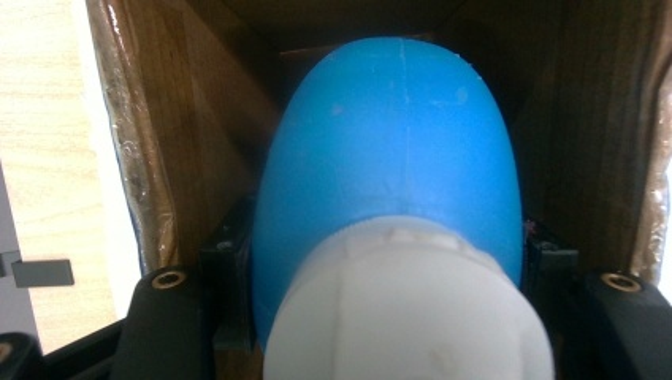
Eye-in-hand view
From the lens, the blue bottle @ column 392, row 159 is about 0.073 m away.
Seen from the camera, the surface at column 558, row 21 lies at a depth of 0.086 m.
In camera coordinates, the surface at column 152, row 155 has a depth of 0.067 m.
The distance between the lens and the surface at column 236, row 307 is 0.075 m.
From the blue bottle @ column 392, row 159 to the surface at column 59, row 268 it is 0.306 m.
Along the camera's viewing axis, the surface at column 61, row 279 is 0.267 m out.
